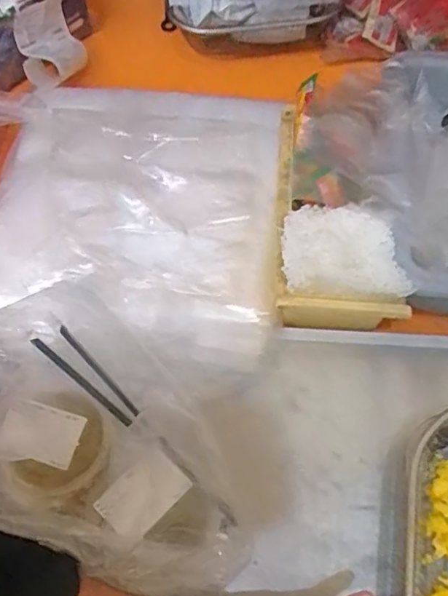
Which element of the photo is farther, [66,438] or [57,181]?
[57,181]

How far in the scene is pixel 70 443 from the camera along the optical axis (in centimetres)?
37.8

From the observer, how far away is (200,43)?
0.69m

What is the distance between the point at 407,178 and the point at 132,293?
0.27m

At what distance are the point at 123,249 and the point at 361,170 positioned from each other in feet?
0.76

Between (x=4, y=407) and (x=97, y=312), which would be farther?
(x=97, y=312)

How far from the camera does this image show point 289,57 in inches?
28.46

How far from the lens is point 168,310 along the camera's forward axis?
1.673 ft

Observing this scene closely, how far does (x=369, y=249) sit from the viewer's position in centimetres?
48.4

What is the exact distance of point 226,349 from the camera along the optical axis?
50.5 centimetres

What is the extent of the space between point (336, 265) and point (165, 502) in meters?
0.24

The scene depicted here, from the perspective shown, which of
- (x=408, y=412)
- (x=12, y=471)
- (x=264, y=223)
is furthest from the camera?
(x=264, y=223)

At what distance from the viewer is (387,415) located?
50.9 centimetres

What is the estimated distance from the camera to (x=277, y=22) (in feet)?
2.20

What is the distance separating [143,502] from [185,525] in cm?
3.2

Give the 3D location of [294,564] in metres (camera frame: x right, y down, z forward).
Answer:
(0.058, 0.223, 0.444)

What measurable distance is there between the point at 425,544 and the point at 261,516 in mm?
130

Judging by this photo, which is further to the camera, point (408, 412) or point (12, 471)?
point (408, 412)

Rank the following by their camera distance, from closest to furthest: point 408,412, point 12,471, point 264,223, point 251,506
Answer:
point 12,471 < point 251,506 < point 408,412 < point 264,223

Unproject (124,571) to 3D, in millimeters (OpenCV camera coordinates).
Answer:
(-65, 179, 340)

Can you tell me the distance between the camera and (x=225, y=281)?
52.3cm

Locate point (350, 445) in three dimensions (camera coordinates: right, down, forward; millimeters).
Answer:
(112, 134, 492)

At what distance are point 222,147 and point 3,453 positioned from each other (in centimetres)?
38.5
